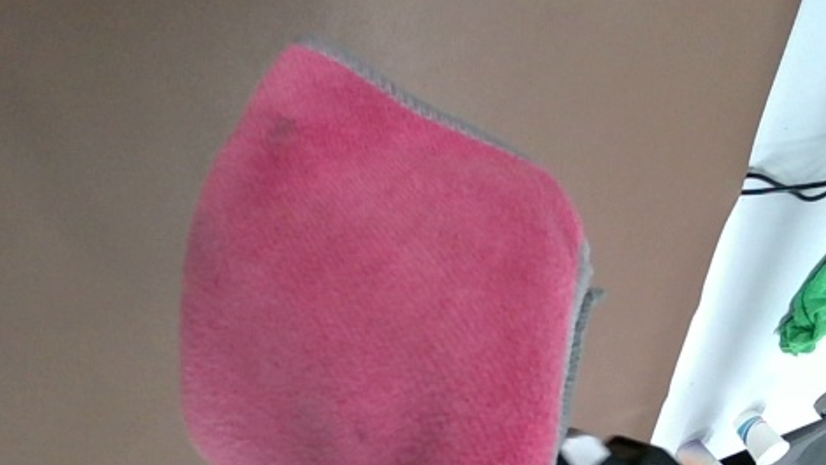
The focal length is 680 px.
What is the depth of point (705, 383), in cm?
107.5
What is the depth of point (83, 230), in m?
0.483
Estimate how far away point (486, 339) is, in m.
0.143
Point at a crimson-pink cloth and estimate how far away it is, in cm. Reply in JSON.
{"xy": [384, 274], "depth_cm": 14.7}
